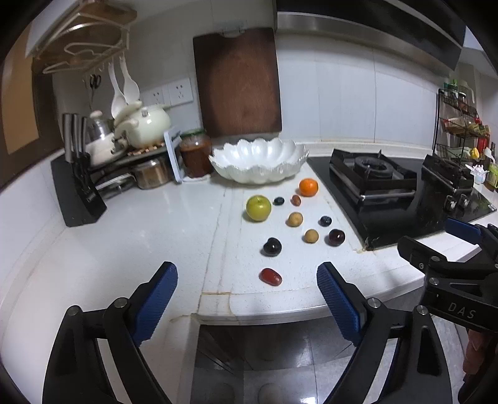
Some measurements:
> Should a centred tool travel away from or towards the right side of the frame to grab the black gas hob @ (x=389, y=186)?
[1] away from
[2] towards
2
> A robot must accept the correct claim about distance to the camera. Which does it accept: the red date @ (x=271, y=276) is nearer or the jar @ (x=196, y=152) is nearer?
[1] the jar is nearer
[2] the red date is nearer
2
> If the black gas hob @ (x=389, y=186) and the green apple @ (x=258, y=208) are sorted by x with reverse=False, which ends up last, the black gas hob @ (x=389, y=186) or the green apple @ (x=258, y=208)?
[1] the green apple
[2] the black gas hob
2
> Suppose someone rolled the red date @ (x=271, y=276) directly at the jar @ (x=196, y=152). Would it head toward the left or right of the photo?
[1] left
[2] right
1
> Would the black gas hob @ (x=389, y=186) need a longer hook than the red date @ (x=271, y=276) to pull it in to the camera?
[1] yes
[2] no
1
